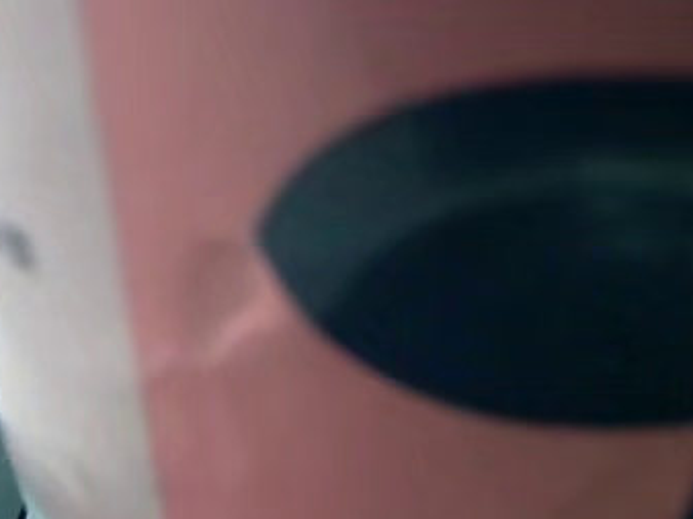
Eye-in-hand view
Question: What is the true 3D distance from the surface at <390, 91> to the surface at <201, 134>?
Answer: 1.1 centimetres

Question: the depth at the surface at <1, 509>?
Answer: 6.2 centimetres

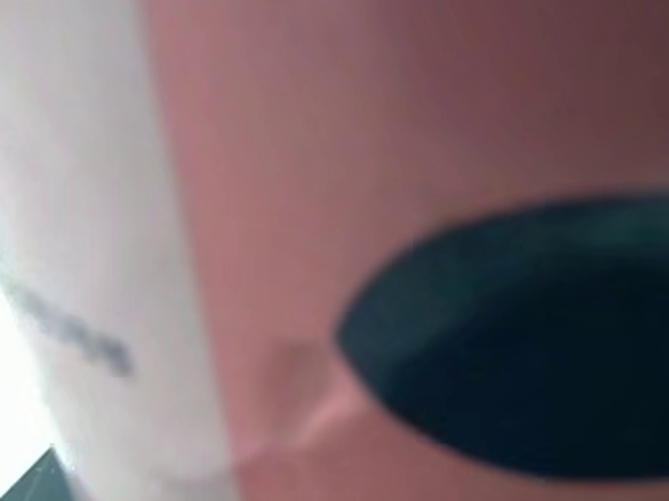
Question: What is the true 3D distance from the surface at <46, 19> to the surface at <589, 104>?
Answer: 2.9 centimetres

Question: the depth at the surface at <180, 436>?
Answer: 5.3 centimetres

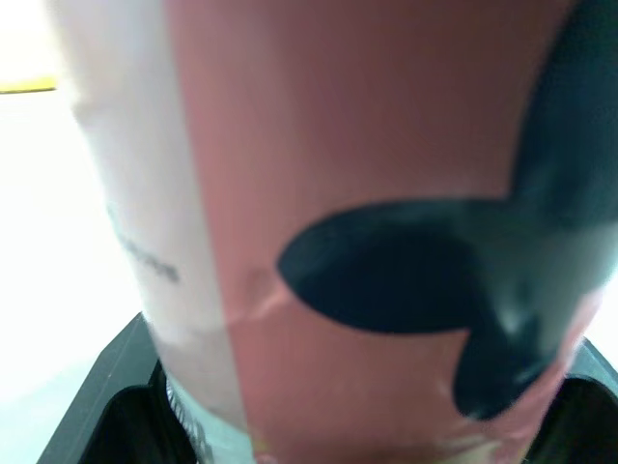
Question: What is the true 3D distance from the surface at <222, 78> to the surface at <200, 407>?
Answer: 5.1 centimetres

Question: the depth at the surface at <222, 78>?
Answer: 4.2 centimetres

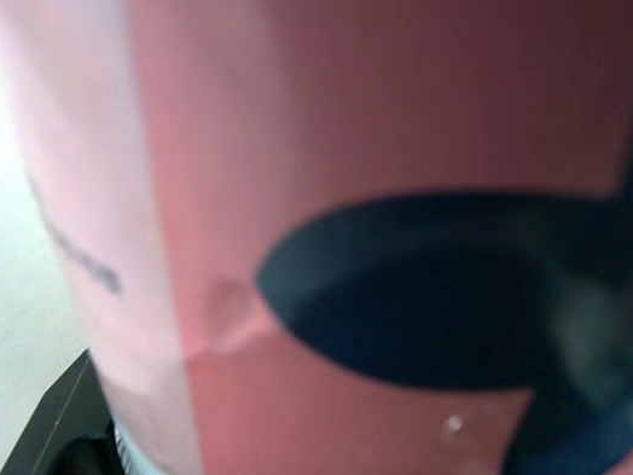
Question: What is the true 3D distance from the surface at <283, 180> to the surface at <615, 325>?
Answer: 5.9 centimetres

Question: the depth at the surface at <452, 293>?
Answer: 6.3 centimetres

